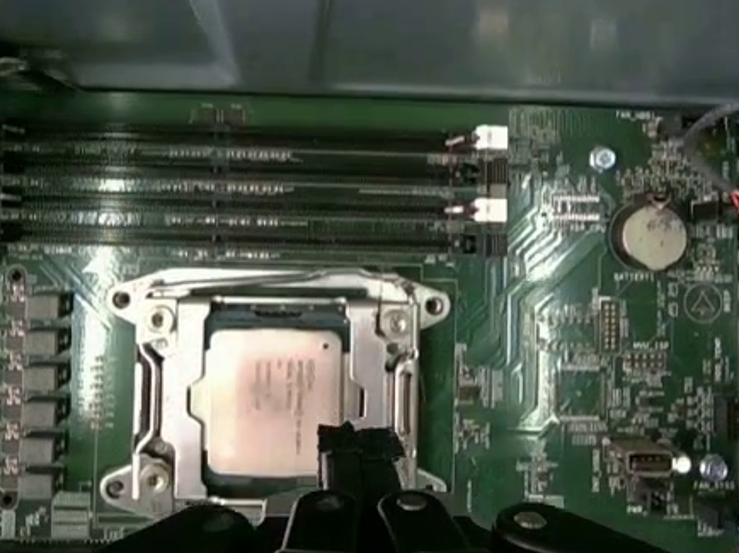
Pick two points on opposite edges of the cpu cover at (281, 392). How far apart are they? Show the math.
Actual span ≈ 8.3 cm
Opposite edges: (133, 392), (418, 392)
Span in the image = 418 − 133 = 285 px
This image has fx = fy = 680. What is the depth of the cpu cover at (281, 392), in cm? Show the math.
Depth = focal length × actual span / span in the image = 680 × 8.3 / 285 = 19.8 cm
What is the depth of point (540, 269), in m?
0.207
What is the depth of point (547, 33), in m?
0.146
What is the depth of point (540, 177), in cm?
20.9
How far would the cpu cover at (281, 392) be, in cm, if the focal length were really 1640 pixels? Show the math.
Depth = focal length × actual span / span in the image = 1640 × 8.3 / 285 = 47.8 cm
